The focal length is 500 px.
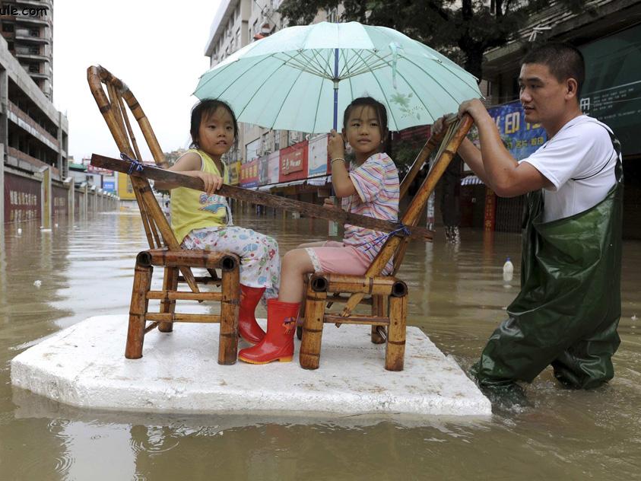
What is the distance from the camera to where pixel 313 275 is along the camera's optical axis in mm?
2278

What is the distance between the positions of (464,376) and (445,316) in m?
1.89

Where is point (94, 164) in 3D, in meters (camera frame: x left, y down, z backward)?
(1.00, -0.33, -2.18)

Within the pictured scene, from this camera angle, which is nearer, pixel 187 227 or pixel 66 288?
pixel 187 227

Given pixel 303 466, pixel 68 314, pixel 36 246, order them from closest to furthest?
pixel 303 466, pixel 68 314, pixel 36 246

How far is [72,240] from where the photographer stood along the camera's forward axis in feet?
38.1

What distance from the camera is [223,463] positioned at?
1.60m

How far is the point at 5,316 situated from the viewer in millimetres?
3727

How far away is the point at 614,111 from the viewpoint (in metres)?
12.4

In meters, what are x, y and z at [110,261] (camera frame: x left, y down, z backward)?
(3.22, 0.32, -7.58)

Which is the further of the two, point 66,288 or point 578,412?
point 66,288

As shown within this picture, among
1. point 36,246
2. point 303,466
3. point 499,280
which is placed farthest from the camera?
point 36,246

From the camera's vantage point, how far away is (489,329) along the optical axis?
3757mm

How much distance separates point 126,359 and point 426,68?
2339 millimetres

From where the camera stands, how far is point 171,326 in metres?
2.90

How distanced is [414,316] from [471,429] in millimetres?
2269

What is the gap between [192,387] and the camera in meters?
2.01

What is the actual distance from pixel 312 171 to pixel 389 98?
2210 cm

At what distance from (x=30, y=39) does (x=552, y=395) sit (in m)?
59.6

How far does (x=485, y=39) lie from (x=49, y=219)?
50.8ft

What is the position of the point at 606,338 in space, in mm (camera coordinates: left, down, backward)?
(-1253, 429, -2248)

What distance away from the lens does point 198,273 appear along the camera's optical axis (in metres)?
7.15

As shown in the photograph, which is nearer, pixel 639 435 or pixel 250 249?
pixel 639 435
